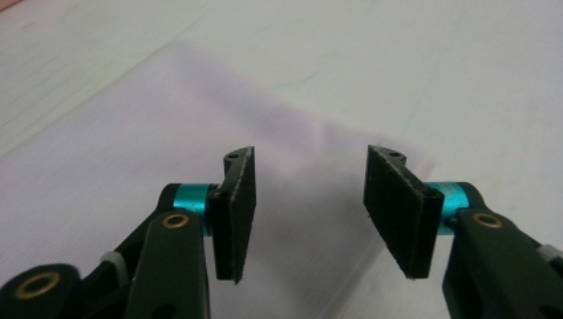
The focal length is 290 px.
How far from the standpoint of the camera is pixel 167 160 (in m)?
0.18

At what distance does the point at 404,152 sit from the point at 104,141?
19.2 centimetres

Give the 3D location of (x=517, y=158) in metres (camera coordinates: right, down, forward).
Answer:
(0.133, 0.000, 0.161)

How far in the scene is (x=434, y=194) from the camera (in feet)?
0.22

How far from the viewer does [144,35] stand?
0.26 meters

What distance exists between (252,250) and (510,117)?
6.86 inches

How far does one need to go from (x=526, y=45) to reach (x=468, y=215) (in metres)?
0.22

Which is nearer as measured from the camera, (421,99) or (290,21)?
(421,99)

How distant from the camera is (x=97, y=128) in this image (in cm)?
19.9

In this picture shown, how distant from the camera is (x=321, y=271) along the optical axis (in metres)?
0.14

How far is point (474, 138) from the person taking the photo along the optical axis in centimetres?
17.0

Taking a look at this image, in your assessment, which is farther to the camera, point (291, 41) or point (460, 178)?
point (291, 41)

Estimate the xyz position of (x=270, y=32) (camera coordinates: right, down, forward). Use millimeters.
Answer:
(-9, -107, 244)

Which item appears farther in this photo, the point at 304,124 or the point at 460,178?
the point at 304,124

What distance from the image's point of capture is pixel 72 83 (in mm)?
229

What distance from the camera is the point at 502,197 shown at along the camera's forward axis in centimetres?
14.9

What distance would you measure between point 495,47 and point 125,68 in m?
0.29
